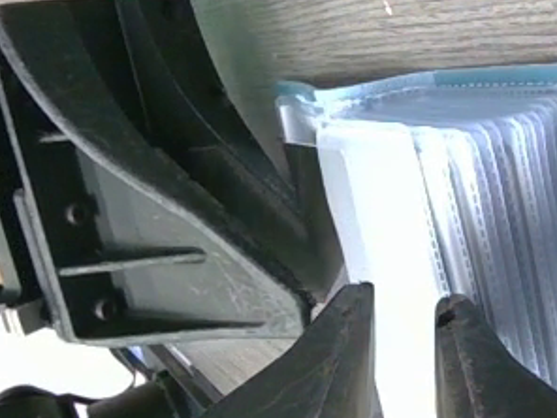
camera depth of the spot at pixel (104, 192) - 9.7 in
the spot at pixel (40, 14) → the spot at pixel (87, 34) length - 0.7 in
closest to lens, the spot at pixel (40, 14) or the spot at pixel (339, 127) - the spot at pixel (339, 127)
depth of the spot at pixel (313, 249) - 9.0 in
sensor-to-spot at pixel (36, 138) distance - 9.7 in
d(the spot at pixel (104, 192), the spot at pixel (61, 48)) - 1.7 in
